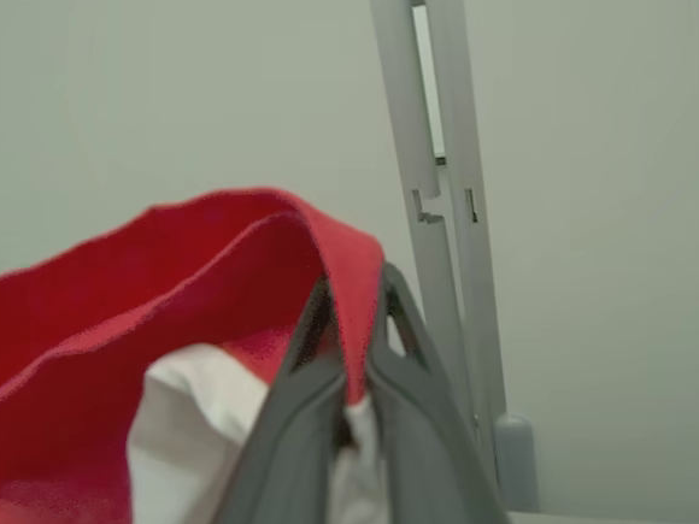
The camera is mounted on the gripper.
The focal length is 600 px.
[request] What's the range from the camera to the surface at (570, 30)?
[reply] 50.8 cm
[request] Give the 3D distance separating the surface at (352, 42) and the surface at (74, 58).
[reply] 32.1 cm
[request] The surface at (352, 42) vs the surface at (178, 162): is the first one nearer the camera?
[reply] yes
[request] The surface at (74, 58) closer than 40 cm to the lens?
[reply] no
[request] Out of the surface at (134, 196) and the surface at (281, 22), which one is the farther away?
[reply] the surface at (134, 196)
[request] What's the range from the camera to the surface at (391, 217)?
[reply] 63.3 cm
